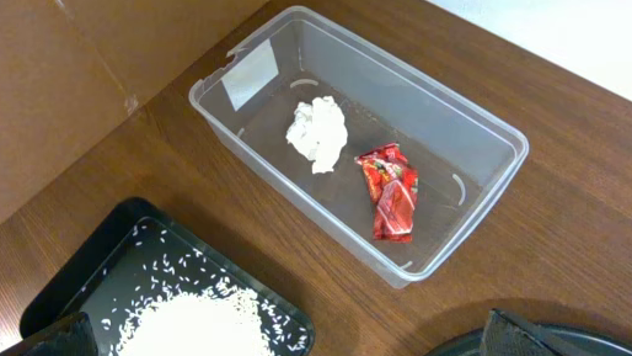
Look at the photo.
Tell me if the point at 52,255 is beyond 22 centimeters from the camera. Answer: yes
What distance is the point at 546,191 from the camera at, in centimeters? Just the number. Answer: 46.5
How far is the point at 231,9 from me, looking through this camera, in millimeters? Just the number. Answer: 587
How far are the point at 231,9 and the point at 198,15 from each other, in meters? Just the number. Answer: 0.062
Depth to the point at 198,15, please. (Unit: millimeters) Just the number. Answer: 543
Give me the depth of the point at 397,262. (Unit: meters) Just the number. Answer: 0.434
